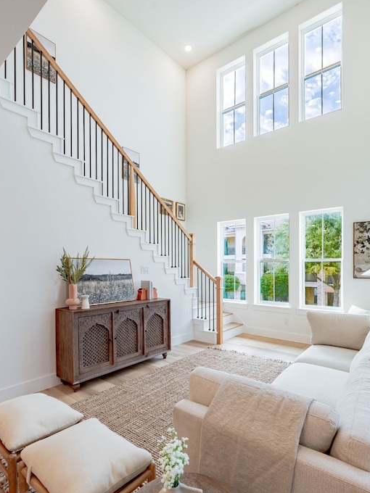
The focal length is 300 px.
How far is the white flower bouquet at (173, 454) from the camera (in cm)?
97.8
